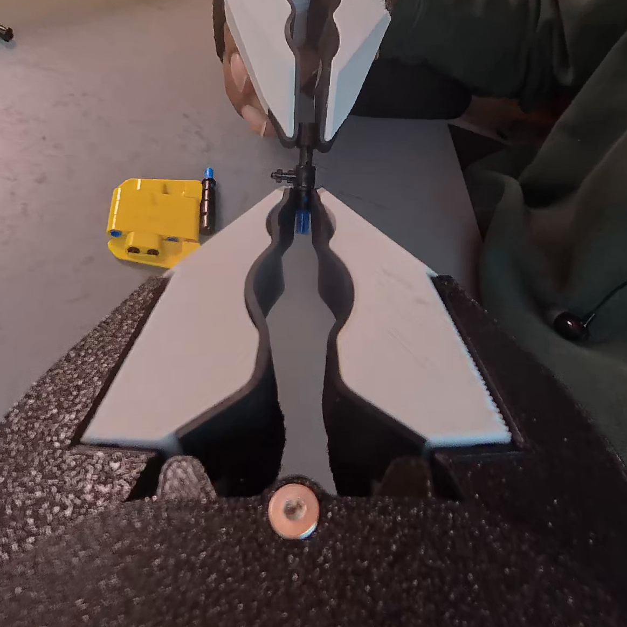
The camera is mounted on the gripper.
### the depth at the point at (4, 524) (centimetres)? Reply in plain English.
The depth is 5.9 cm.

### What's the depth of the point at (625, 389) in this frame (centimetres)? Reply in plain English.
18.1 cm or so.

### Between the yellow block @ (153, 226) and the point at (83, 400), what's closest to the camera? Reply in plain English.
The point at (83, 400) is nearer.

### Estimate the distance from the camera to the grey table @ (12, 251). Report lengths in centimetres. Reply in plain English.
Looks like 16.8 cm.

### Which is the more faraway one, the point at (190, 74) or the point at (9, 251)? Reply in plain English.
The point at (190, 74).

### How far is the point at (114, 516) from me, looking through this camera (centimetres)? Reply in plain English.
It's 5.7 cm away.

